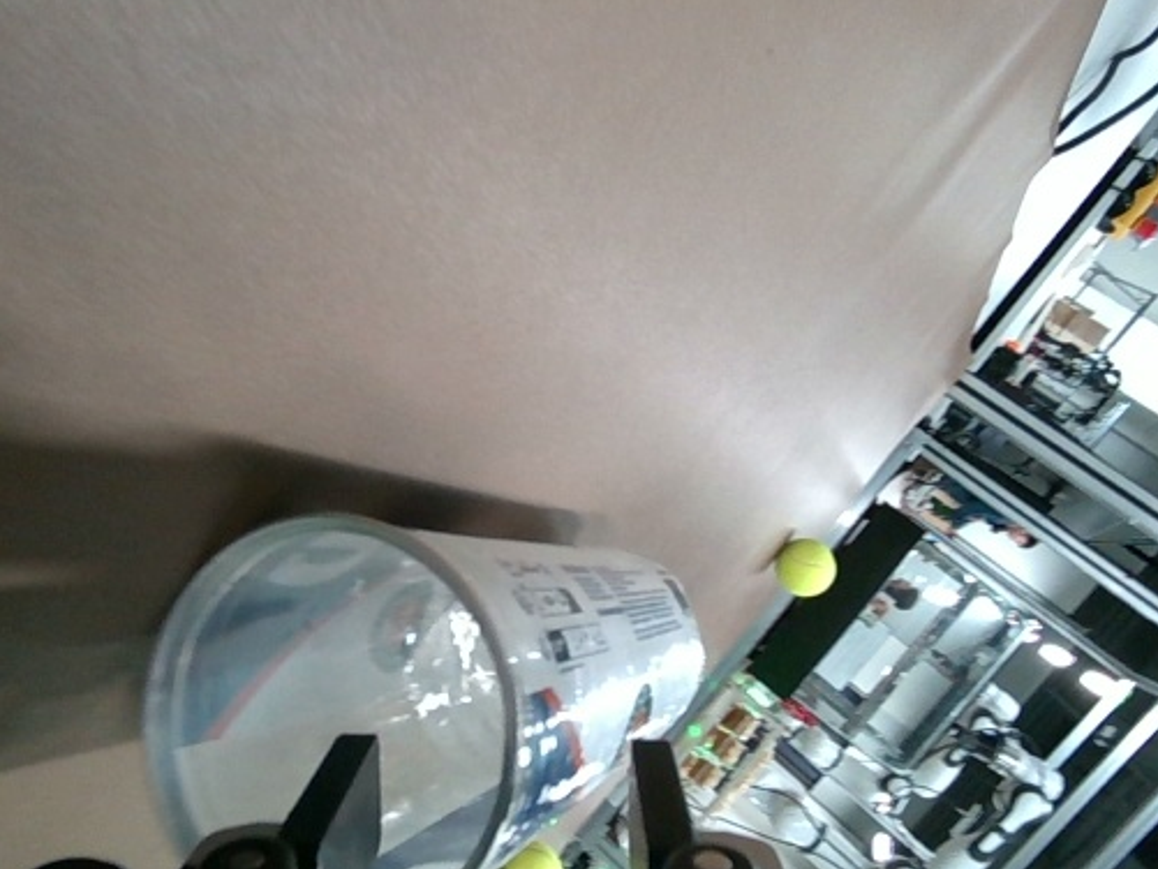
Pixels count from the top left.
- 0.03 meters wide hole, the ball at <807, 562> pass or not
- No
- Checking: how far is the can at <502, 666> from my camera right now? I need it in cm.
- 15.8 centimeters
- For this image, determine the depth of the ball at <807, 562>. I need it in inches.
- 39.8 inches
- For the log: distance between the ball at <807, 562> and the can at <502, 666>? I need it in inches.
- 35.5 inches
